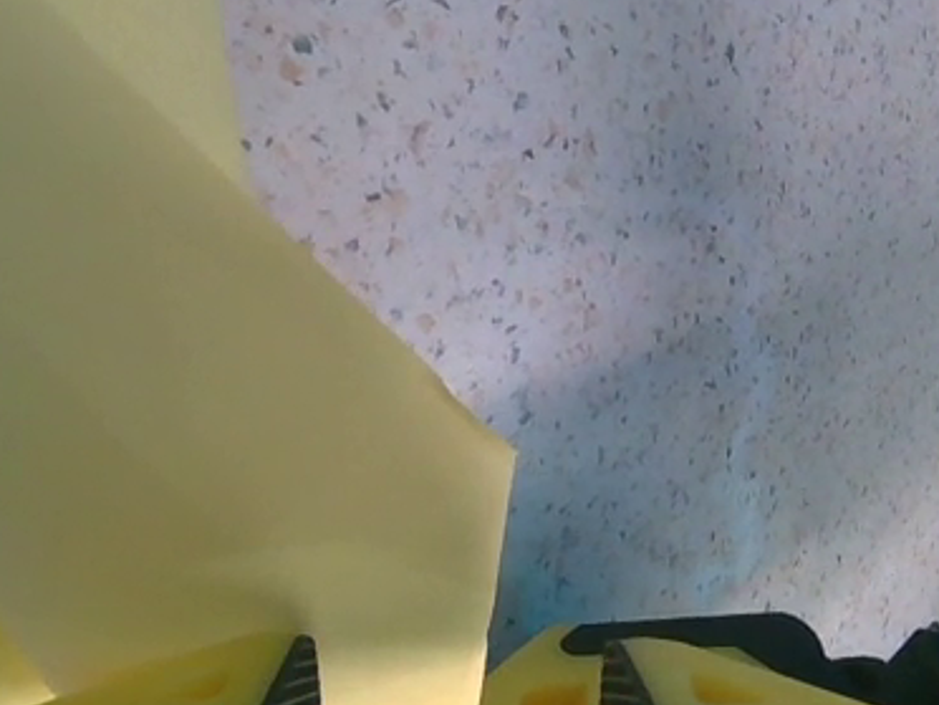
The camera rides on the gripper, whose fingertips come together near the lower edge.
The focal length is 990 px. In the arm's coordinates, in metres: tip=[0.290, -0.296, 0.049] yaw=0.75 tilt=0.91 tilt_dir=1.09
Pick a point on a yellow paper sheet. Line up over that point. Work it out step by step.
Yellow paper sheet: at (157, 438)
Going straight down, the gripper lands at: (339, 626)
Error right in the picture: about -0.014 m
Error up in the picture: about 0.023 m
Picture right, in the arm's axes = (cos(yaw), sin(yaw)) = (cos(0.75), sin(0.75)) = (0.732, 0.682)
Picture up, in the arm's axes = (-sin(yaw), cos(yaw)) = (-0.682, 0.732)
Move = error right * picture right + error up * picture up = -0.014 * (0.732, 0.682) + 0.023 * (-0.682, 0.732) = (-0.026, 0.007) m
New position = tip + move = (0.290, -0.296) + (-0.026, 0.007) = (0.264, -0.289) m
Distance to move = sqrt((-0.026)^2 + 0.007^2) = 0.027 m
Lined up already (within 0.02 m)? 0.027 >= 0.02, so no
